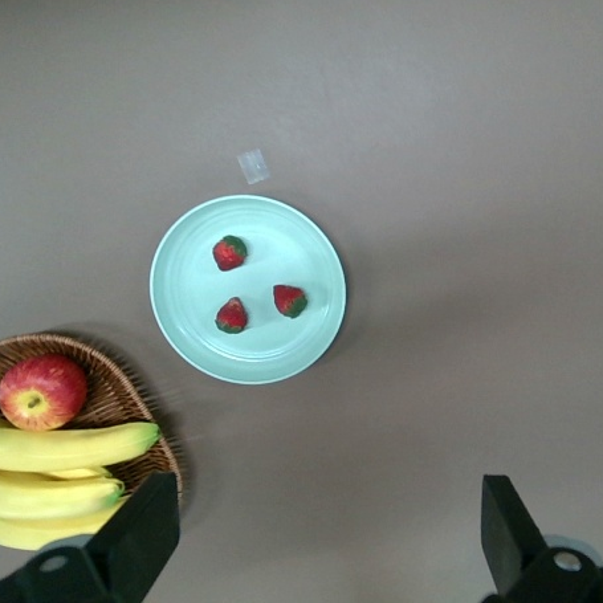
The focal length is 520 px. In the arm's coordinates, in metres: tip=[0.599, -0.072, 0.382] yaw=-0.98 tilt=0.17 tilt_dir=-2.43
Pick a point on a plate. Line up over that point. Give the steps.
Plate: pixel (190, 298)
Where the gripper would land: (346, 254)
Error right in the image ~ -0.165 m
Error up in the image ~ -0.041 m
Image right, in the arm's axes = (cos(yaw), sin(yaw)) = (cos(-0.98), sin(-0.98)) = (0.557, -0.830)
Image up, in the arm's axes = (-sin(yaw), cos(yaw)) = (0.830, 0.557)
Move = error right * image right + error up * image up = -0.165 * (0.557, -0.830) + (-0.041) * (0.830, 0.557) = (-0.126, 0.114) m
Target = tip + move = (0.599, -0.072) + (-0.126, 0.114) = (0.473, 0.042) m
Distance to move = sqrt((-0.126)**2 + 0.114**2) = 0.170 m
Already lined up (within 0.02 m)? 0.170 >= 0.02, so no
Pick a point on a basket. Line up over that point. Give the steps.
Basket: pixel (137, 391)
Where the gripper would land: (346, 254)
Error right in the image ~ -0.220 m
Error up in the image ~ -0.132 m
Image right, in the arm's axes = (cos(yaw), sin(yaw)) = (cos(-0.98), sin(-0.98)) = (0.557, -0.830)
Image up, in the arm's axes = (-sin(yaw), cos(yaw)) = (0.830, 0.557)
Move = error right * image right + error up * image up = -0.220 * (0.557, -0.830) + (-0.132) * (0.830, 0.557) = (-0.232, 0.109) m
Target = tip + move = (0.599, -0.072) + (-0.232, 0.109) = (0.367, 0.037) m
Distance to move = sqrt((-0.232)**2 + 0.109**2) = 0.256 m
Already lined up (within 0.02 m)? 0.256 >= 0.02, so no
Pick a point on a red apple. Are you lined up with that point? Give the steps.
Red apple: pixel (43, 391)
Where the gripper would land: (346, 254)
Error right in the image ~ -0.293 m
Error up in the image ~ -0.113 m
Image right, in the arm's axes = (cos(yaw), sin(yaw)) = (cos(-0.98), sin(-0.98)) = (0.557, -0.830)
Image up, in the arm's axes = (-sin(yaw), cos(yaw)) = (0.830, 0.557)
Move = error right * image right + error up * image up = -0.293 * (0.557, -0.830) + (-0.113) * (0.830, 0.557) = (-0.257, 0.180) m
Target = tip + move = (0.599, -0.072) + (-0.257, 0.180) = (0.342, 0.108) m
Distance to move = sqrt((-0.257)**2 + 0.180**2) = 0.314 m
Lined up (within 0.02 m)? 0.314 >= 0.02, so no
